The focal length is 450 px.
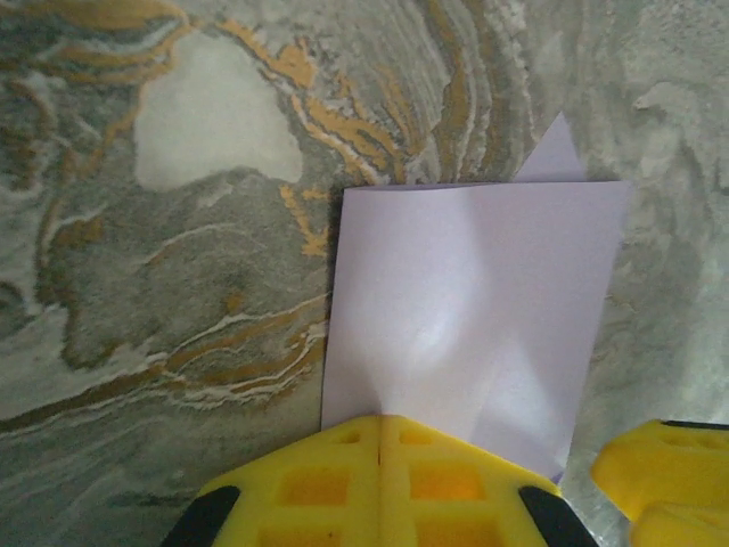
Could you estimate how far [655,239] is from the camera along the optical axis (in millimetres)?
155

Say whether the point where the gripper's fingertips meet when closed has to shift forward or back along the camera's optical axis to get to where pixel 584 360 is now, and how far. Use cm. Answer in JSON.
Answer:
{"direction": "forward", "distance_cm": 5.7}

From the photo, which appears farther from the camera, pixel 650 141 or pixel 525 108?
pixel 650 141

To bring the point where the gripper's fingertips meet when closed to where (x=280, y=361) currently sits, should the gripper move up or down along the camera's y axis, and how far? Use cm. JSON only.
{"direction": "up", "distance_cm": 2.1}

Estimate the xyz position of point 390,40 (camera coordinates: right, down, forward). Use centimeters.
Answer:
(0.3, -3.4, 6.5)

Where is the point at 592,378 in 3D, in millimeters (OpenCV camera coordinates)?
(81, 38, 162)

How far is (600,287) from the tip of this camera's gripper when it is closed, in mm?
90

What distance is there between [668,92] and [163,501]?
0.155 m

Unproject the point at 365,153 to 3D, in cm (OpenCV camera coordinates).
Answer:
(-0.1, -1.9, 6.9)

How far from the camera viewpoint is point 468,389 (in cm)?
10.9

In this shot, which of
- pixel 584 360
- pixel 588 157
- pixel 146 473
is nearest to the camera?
pixel 146 473

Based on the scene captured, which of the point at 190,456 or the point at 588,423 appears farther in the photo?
the point at 588,423

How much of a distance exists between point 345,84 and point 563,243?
7.7 cm

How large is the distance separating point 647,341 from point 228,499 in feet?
0.611

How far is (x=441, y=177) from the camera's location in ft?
0.266

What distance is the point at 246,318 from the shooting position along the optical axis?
6.6 centimetres

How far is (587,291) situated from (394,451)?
3.48 inches

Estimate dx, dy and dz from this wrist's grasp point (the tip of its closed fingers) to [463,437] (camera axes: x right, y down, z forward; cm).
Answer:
(2.3, 0.7, 2.3)

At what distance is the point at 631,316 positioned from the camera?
0.166 metres

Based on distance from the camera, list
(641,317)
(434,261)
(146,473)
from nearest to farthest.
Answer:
(146,473), (434,261), (641,317)

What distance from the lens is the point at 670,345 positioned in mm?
213

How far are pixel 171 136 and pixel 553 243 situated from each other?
9.2cm

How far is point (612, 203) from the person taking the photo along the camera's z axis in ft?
0.410

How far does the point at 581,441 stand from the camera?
17.8 centimetres

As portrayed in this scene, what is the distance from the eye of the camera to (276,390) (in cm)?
7.4

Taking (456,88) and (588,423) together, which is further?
(588,423)
